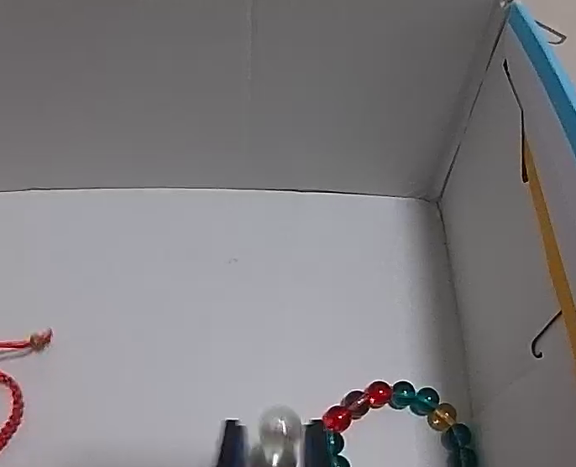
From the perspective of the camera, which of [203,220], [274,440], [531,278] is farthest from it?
[203,220]

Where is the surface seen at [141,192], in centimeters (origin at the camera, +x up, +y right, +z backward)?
(2.2, -7.3, -25.2)

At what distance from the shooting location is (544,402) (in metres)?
0.13

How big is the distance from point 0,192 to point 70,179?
0.05 metres

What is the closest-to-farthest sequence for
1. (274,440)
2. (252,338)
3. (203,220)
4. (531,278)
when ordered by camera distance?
1. (274,440)
2. (531,278)
3. (252,338)
4. (203,220)

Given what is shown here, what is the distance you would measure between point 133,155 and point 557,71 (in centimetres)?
18.3

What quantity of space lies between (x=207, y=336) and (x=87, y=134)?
109 millimetres

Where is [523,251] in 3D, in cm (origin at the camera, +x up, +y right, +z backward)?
(-0.4, 7.6, -15.5)

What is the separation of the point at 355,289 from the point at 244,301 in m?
0.05

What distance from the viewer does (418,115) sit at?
215 mm

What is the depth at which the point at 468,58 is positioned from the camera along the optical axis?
7.49 inches

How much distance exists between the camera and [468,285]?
0.21 meters

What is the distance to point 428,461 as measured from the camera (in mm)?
176

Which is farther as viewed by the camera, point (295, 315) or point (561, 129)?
point (295, 315)

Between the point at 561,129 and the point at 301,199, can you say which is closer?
the point at 561,129

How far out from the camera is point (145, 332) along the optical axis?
20.6 cm

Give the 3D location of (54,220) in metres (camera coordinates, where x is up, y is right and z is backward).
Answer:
(0.010, -0.116, -0.241)

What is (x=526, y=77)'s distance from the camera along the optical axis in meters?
0.15

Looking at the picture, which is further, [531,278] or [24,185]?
[24,185]

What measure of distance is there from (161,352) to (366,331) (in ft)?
0.28

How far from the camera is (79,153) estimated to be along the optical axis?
0.23m

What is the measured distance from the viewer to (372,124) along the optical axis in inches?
8.68

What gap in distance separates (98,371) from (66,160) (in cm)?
10.6
